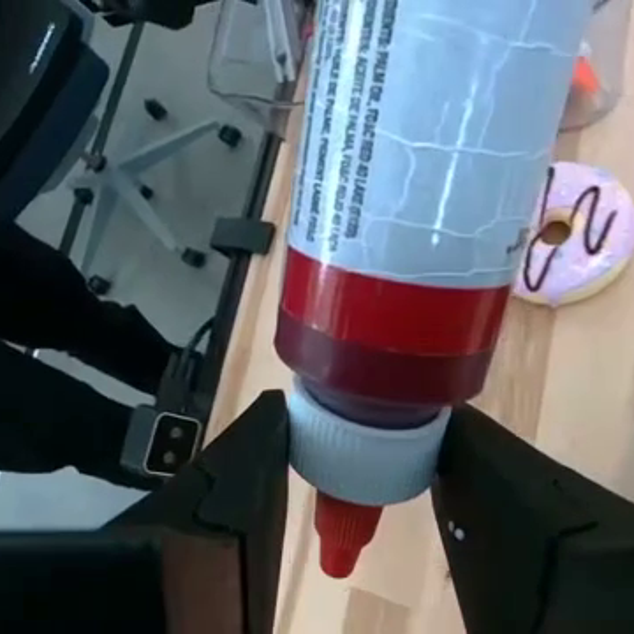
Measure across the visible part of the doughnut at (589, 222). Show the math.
Actual size ≈ 7.7 cm
Edges: (563, 303), (603, 170)
Apparent size = √((603 − 563)² + (303 − 170)²) = 139 px
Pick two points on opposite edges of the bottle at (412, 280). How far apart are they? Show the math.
Actual size ≈ 3.3 cm
Edges: (286, 262), (507, 295)
Apparent size = √((507 − 286)² + (295 − 262)²) = 223 px
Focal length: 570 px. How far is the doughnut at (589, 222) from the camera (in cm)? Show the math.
Distance from the camera = focal length × actual size / apparent size = 570 × 7.7 / 139 = 31.6 cm
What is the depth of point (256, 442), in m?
0.082
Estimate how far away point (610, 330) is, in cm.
31.7
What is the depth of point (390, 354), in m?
0.081
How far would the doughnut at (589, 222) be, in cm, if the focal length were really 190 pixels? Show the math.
Distance from the camera = focal length × actual size / apparent size = 190 × 7.7 / 139 = 10.5 cm
